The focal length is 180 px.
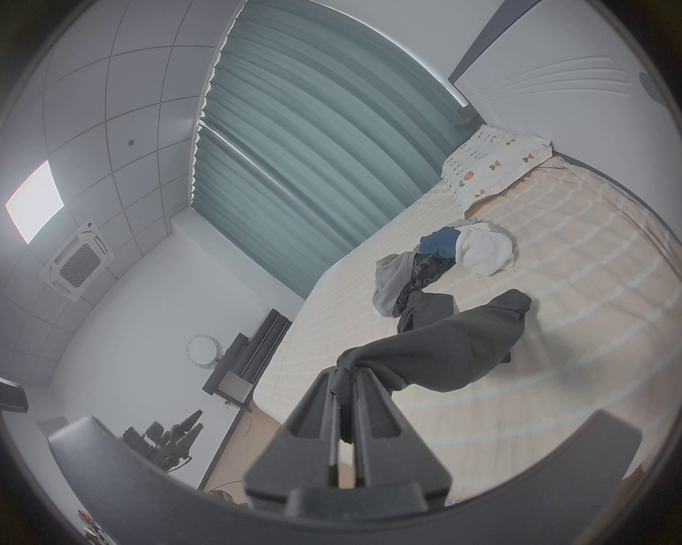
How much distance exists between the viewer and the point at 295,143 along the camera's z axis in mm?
1512

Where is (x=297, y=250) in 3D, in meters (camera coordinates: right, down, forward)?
(-0.592, -0.307, 2.505)

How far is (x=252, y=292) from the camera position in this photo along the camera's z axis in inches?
112.96

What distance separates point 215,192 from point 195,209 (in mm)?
885

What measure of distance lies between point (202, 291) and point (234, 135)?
2409 millimetres

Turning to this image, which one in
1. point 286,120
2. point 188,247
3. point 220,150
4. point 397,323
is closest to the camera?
point 397,323

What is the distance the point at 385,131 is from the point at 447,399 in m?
1.67

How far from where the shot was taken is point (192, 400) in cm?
190.7

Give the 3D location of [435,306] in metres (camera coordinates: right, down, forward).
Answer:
(0.230, 0.082, 0.411)

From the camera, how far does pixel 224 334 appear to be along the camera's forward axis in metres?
2.59

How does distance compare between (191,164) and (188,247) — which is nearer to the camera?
(191,164)

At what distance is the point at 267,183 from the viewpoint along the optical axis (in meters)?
1.92

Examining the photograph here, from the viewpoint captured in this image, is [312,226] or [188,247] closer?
[312,226]

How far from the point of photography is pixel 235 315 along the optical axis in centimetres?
280.2

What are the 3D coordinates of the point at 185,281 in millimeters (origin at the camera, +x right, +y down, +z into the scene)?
(-2592, 146, 2514)

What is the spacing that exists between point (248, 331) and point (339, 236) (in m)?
2.21

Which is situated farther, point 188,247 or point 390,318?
point 188,247

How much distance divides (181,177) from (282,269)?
7.178 ft

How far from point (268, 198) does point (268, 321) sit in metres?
1.89

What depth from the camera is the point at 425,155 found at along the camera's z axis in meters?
1.25

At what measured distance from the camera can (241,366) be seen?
2.33 meters

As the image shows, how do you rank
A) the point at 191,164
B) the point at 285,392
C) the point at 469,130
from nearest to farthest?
the point at 285,392 → the point at 469,130 → the point at 191,164

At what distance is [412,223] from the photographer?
3.350 ft
